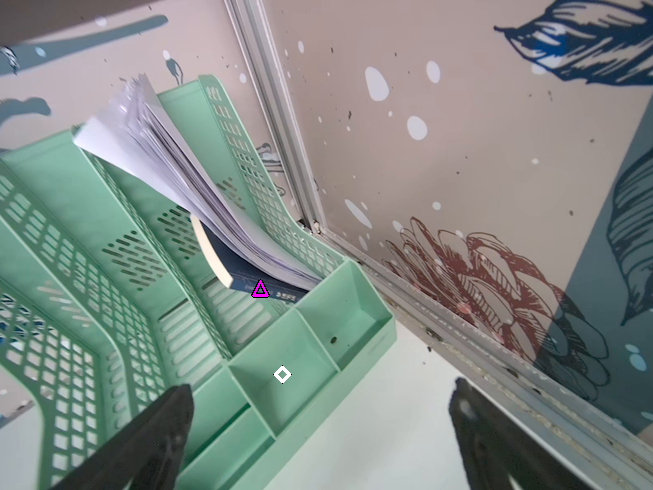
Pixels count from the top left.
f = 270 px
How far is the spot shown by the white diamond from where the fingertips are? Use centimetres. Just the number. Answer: 22.8
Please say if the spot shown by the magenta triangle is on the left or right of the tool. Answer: left
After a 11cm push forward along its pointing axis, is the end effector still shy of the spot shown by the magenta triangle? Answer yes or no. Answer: Yes.
